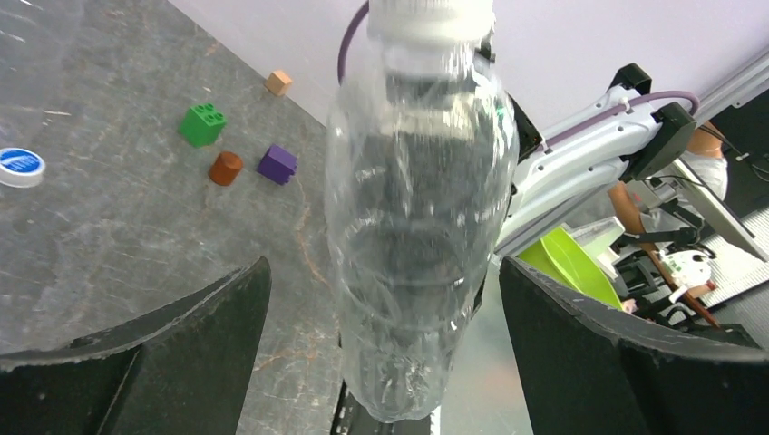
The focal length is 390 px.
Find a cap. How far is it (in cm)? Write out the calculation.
Position in the image: (23, 165)
Edges: (22, 149), (22, 187)
Size in pixels = 187 - 149 = 38 px
Real size ~ 3.2 cm
Depth = focal length * real size / size in pixels = 390 * 3.2 / 38 = 32.8 cm
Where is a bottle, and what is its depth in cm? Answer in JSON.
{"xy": [41, 22], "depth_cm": 43.1}
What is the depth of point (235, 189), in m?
0.469
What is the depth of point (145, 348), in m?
0.072
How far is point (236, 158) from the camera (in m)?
0.456
